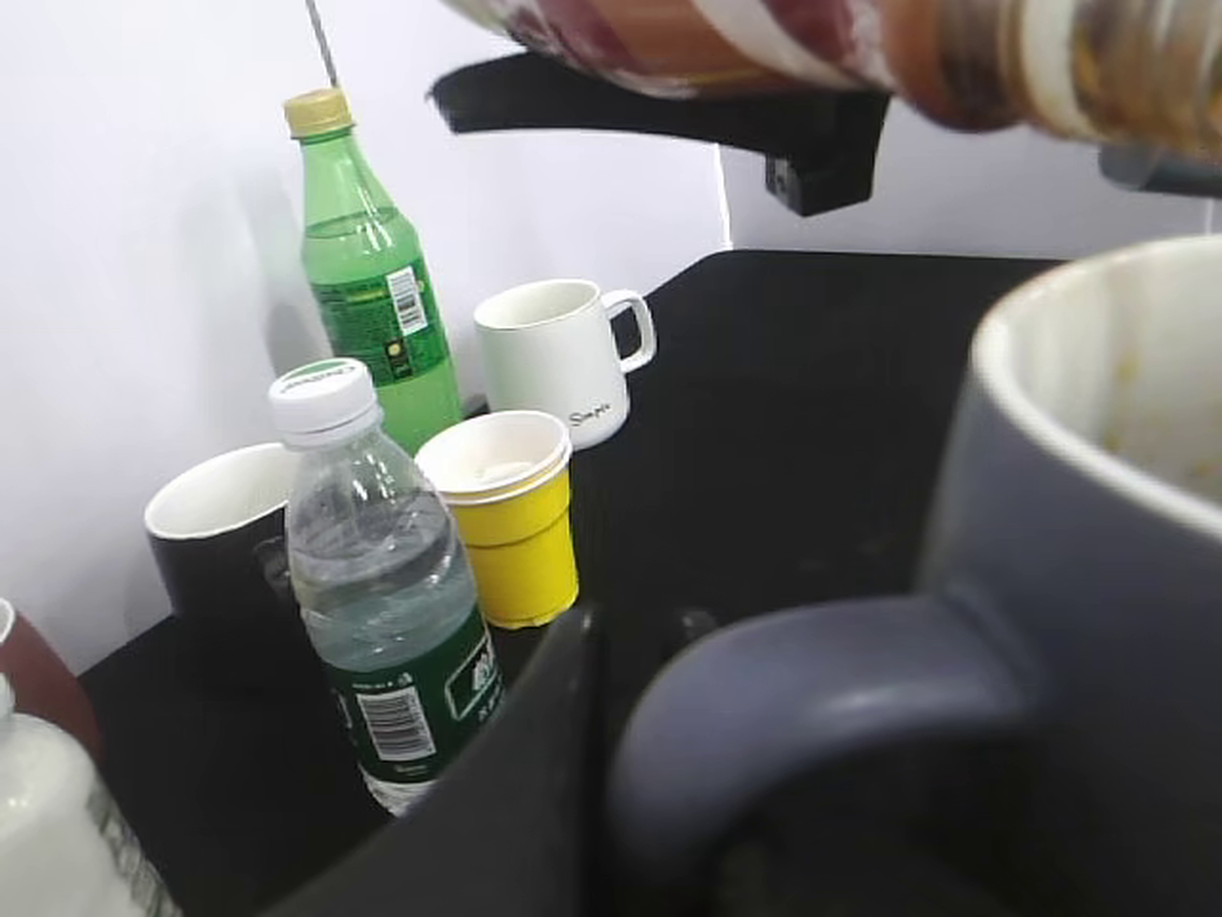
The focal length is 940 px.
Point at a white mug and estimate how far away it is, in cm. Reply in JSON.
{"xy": [554, 362], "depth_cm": 58.2}
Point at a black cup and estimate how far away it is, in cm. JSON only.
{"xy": [222, 616], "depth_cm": 41.2}
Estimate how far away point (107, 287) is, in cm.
47.3
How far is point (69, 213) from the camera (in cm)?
45.6
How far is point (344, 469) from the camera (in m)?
0.307
